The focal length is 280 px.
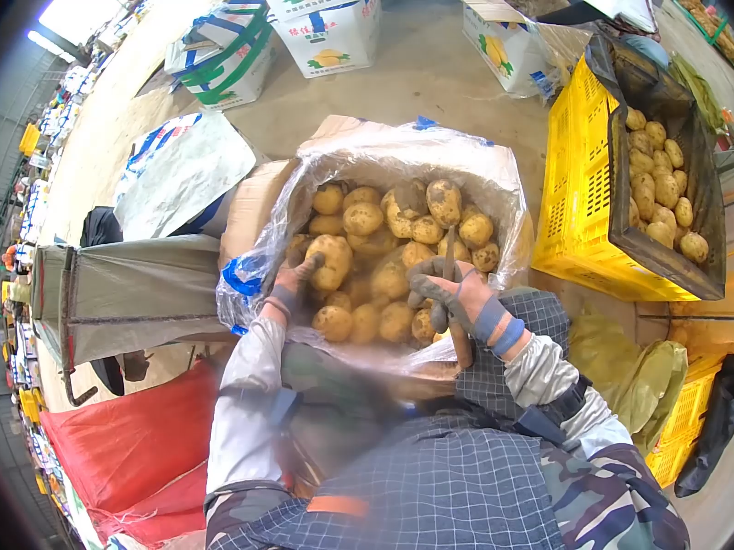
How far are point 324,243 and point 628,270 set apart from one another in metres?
0.65

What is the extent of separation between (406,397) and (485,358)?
0.19 meters

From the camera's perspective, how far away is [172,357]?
1032 mm

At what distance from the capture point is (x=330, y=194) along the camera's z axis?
624mm

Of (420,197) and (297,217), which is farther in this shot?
(297,217)

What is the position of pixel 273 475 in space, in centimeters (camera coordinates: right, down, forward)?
(-11.1, 22.4, 24.7)

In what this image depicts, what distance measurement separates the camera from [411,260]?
0.50 m

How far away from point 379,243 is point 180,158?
61.9 cm

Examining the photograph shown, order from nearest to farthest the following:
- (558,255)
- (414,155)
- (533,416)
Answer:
1. (533,416)
2. (414,155)
3. (558,255)

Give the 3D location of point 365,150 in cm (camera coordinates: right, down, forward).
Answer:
(-0.6, -23.3, 49.2)

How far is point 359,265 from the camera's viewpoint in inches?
26.64

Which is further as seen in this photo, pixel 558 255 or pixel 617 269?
pixel 558 255

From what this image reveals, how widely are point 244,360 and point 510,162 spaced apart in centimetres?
58.8

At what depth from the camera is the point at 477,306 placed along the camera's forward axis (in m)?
0.30

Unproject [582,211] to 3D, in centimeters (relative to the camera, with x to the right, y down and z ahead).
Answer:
(45.9, -14.0, 46.6)

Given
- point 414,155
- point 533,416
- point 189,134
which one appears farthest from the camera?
point 189,134

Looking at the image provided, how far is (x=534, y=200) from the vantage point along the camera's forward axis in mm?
1091

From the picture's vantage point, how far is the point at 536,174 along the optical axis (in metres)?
1.03

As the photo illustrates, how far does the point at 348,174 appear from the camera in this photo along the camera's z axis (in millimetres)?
549

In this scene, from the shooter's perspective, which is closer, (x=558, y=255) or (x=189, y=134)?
(x=558, y=255)

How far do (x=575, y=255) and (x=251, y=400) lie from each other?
0.65 meters

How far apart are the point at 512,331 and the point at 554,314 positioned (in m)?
0.11

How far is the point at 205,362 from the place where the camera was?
0.94 meters
